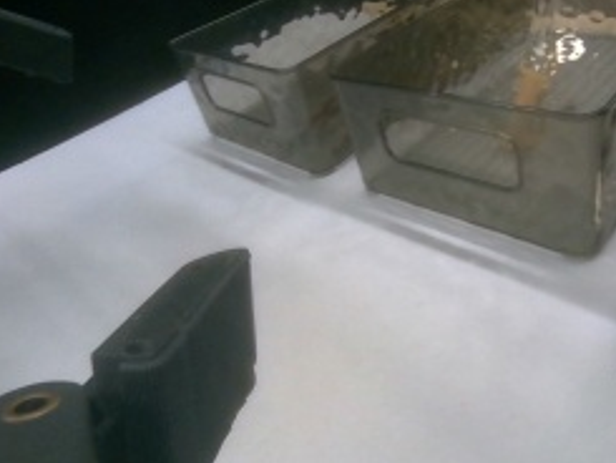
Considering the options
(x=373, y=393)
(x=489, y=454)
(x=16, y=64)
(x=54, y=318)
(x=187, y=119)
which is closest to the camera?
(x=489, y=454)

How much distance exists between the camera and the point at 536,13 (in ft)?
1.390

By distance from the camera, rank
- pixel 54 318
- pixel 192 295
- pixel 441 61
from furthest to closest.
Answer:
pixel 441 61, pixel 54 318, pixel 192 295

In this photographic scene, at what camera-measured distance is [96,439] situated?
0.214 feet

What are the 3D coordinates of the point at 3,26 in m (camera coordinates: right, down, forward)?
(-0.143, -0.098, 0.286)

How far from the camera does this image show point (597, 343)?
20.6 cm

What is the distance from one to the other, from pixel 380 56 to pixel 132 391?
29.0 centimetres

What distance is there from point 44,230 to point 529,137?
34.7cm

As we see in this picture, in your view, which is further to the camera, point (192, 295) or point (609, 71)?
point (609, 71)

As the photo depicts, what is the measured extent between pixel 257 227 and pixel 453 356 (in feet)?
0.529

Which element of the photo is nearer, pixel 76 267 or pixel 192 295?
pixel 192 295

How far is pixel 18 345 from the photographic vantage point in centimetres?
32.2

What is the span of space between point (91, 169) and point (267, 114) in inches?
7.48

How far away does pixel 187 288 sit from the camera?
0.083 metres

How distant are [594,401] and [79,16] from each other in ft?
4.258

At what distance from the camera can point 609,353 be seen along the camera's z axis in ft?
0.655

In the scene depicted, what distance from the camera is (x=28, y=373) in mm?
301

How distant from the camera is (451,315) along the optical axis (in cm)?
24.1

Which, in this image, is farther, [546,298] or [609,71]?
[609,71]

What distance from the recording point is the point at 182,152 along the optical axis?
464 mm

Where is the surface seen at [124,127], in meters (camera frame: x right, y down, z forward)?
(-0.167, -0.096, 0.540)

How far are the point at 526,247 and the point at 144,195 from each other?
0.282 meters

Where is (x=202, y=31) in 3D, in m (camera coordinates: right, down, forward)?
(-0.080, -0.155, 0.444)
